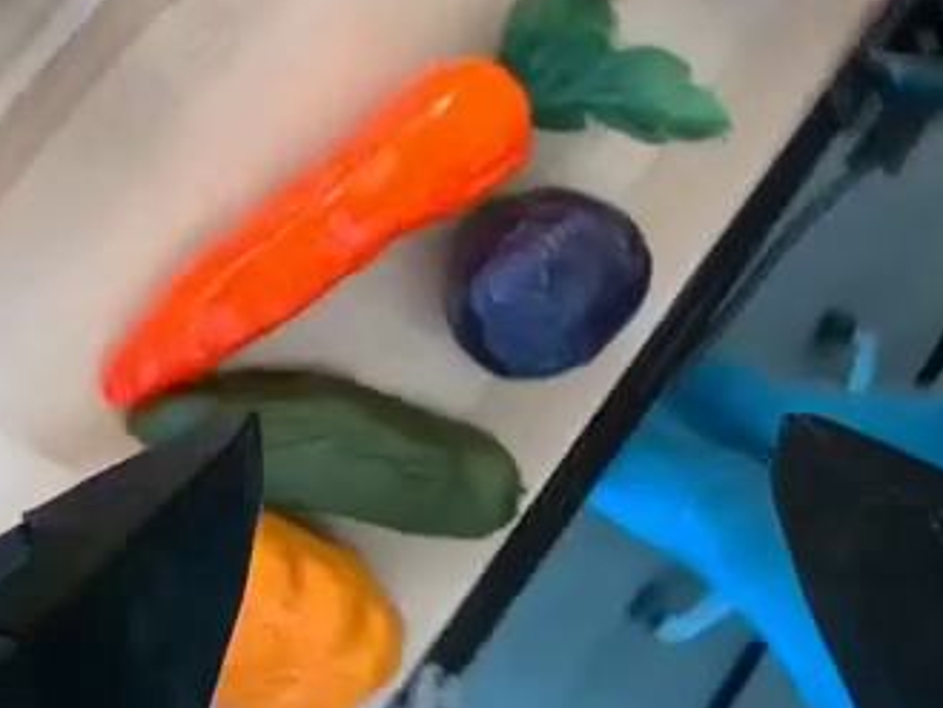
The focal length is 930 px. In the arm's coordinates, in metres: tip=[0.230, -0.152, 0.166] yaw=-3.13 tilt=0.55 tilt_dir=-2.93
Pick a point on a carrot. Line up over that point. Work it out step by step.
Carrot: pixel (319, 227)
Spot straight below the gripper: (157, 228)
Error right in the picture: about 0.029 m
Error up in the picture: about 0.005 m
Picture right, in the arm's axes = (cos(yaw), sin(yaw)) = (cos(-3.13), sin(-3.13)) = (-1.000, -0.012)
Picture up, in the arm's axes = (-sin(yaw), cos(yaw)) = (0.012, -1.000)
Move = error right * picture right + error up * picture up = 0.029 * (-1.000, -0.012) + 0.005 * (0.012, -1.000) = (-0.029, -0.005) m
Target = tip + move = (0.230, -0.152) + (-0.029, -0.005) = (0.201, -0.157) m
Length of the move = sqrt((-0.029)^2 + (-0.005)^2) = 0.029 m
Already lined up (within 0.02 m)? 0.029 >= 0.02, so no
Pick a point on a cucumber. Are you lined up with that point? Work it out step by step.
Cucumber: pixel (348, 454)
Spot straight below the gripper: (157, 228)
Error right in the picture: about 0.043 m
Error up in the picture: about -0.068 m
Picture right, in the arm's axes = (cos(yaw), sin(yaw)) = (cos(-3.13), sin(-3.13)) = (-1.000, -0.012)
Picture up, in the arm's axes = (-sin(yaw), cos(yaw)) = (0.012, -1.000)
Move = error right * picture right + error up * picture up = 0.043 * (-1.000, -0.012) + (-0.068) * (0.012, -1.000) = (-0.044, 0.067) m
Target = tip + move = (0.230, -0.152) + (-0.044, 0.067) = (0.186, -0.085) m
Length of the move = sqrt((-0.044)^2 + 0.067^2) = 0.080 m
Lined up (within 0.02 m)? 0.080 >= 0.02, so no
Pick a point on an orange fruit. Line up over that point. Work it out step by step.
Orange fruit: pixel (293, 629)
Spot straight below the gripper: (157, 228)
Error right in the picture: about 0.017 m
Error up in the picture: about -0.107 m
Picture right, in the arm's axes = (cos(yaw), sin(yaw)) = (cos(-3.13), sin(-3.13)) = (-1.000, -0.012)
Picture up, in the arm's axes = (-sin(yaw), cos(yaw)) = (0.012, -1.000)
Move = error right * picture right + error up * picture up = 0.017 * (-1.000, -0.012) + (-0.107) * (0.012, -1.000) = (-0.018, 0.107) m
Target = tip + move = (0.230, -0.152) + (-0.018, 0.107) = (0.212, -0.045) m
Length of the move = sqrt((-0.018)^2 + 0.107^2) = 0.109 m
Already lined up (within 0.02 m)? 0.109 >= 0.02, so no
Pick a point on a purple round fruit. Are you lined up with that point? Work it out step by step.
Purple round fruit: pixel (551, 285)
Spot straight below the gripper: (157, 228)
Error right in the picture: about 0.105 m
Error up in the picture: about -0.020 m
Picture right, in the arm's axes = (cos(yaw), sin(yaw)) = (cos(-3.13), sin(-3.13)) = (-1.000, -0.012)
Picture up, in the arm's axes = (-sin(yaw), cos(yaw)) = (0.012, -1.000)
Move = error right * picture right + error up * picture up = 0.105 * (-1.000, -0.012) + (-0.020) * (0.012, -1.000) = (-0.105, 0.019) m
Target = tip + move = (0.230, -0.152) + (-0.105, 0.019) = (0.125, -0.133) m
Length of the move = sqrt((-0.105)^2 + 0.019^2) = 0.107 m
Lined up (within 0.02 m)? 0.107 >= 0.02, so no
